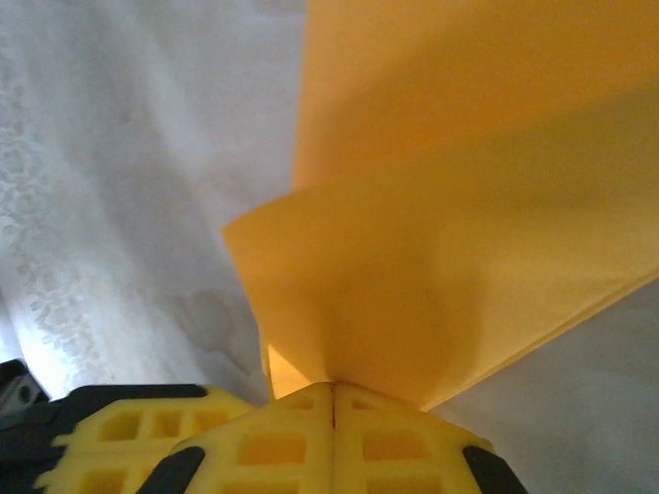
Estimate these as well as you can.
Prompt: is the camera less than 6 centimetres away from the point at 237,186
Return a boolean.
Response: False

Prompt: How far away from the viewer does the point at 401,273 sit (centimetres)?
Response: About 7.4 centimetres.

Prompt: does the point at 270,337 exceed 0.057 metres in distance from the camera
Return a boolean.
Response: True

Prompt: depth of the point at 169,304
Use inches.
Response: About 6.3 inches.

